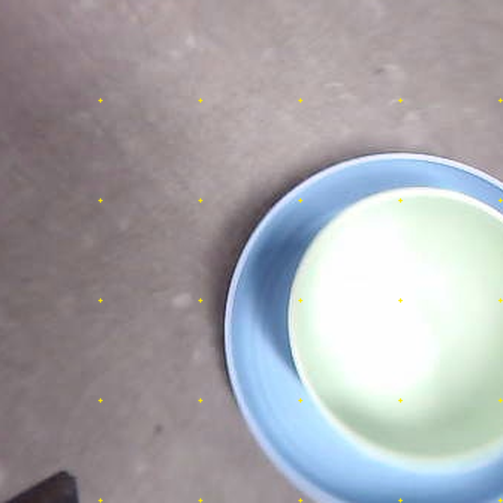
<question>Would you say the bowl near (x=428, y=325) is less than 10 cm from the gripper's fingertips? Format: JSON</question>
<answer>{"estimate": false}</answer>
